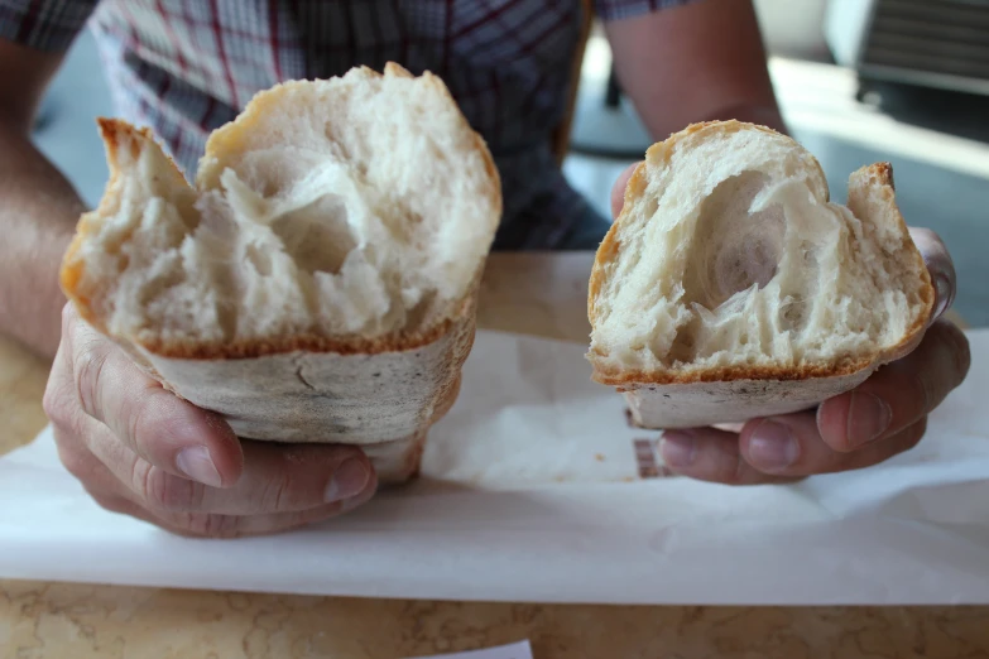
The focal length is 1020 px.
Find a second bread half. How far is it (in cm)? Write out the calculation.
Location: (750, 280)
Edges: (589, 313), (915, 248)
Apparent span = sqrt((915 - 589)^2 + (313 - 248)^2) = 332 px
Actual span: about 9.0 cm
Distance = focal length * actual span / apparent span = 1020 * 9.0 / 332 = 27.7 cm
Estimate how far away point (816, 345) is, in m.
0.271
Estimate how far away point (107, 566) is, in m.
0.351
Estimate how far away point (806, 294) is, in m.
0.276
